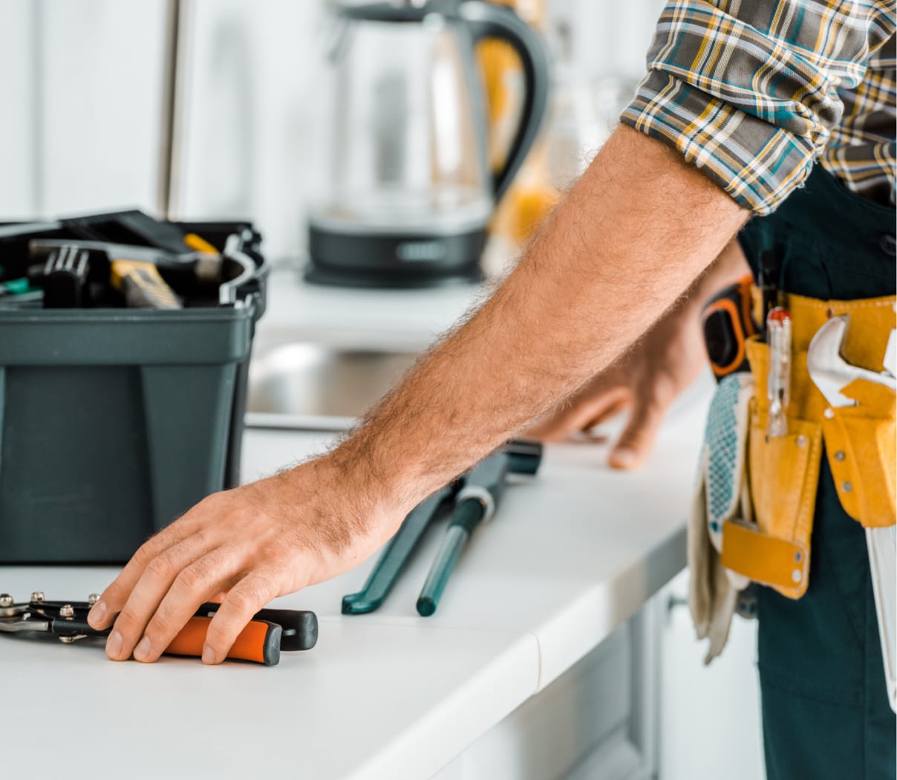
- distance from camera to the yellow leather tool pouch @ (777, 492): 1.7 metres
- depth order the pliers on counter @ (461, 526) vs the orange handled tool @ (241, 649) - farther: The pliers on counter
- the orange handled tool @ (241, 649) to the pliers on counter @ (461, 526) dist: 0.3 metres
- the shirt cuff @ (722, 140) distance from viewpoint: 1.4 metres
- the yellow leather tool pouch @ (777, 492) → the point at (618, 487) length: 0.2 metres
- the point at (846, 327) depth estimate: 1.6 metres
